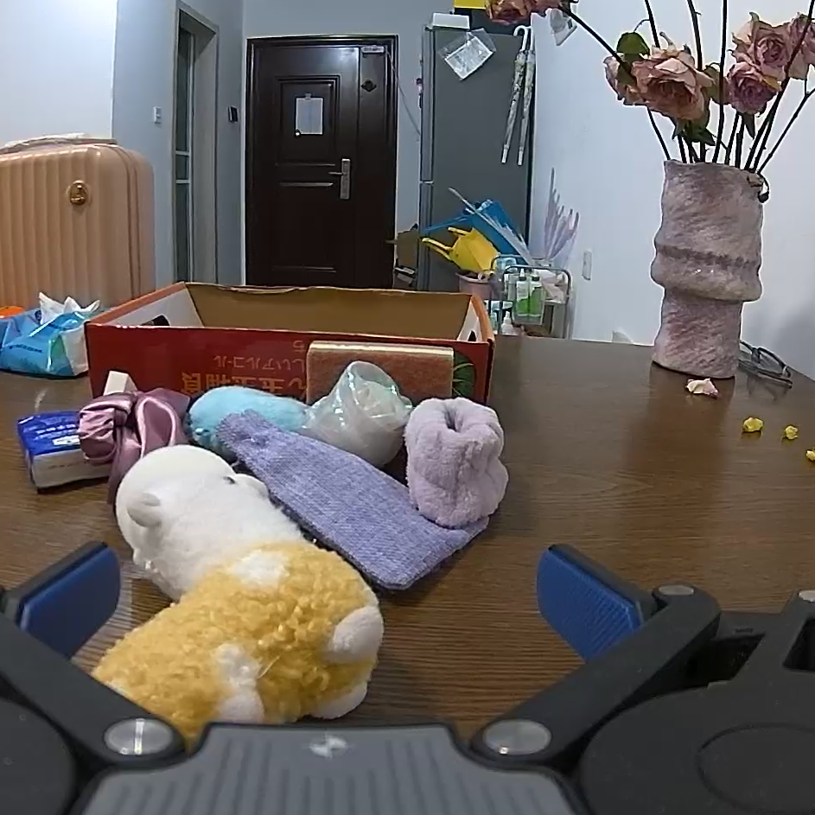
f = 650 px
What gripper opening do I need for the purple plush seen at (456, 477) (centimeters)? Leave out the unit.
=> 4.9
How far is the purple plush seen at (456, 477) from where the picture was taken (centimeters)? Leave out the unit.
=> 32.4
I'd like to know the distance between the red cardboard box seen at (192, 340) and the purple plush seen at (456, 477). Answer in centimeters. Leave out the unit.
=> 25.0
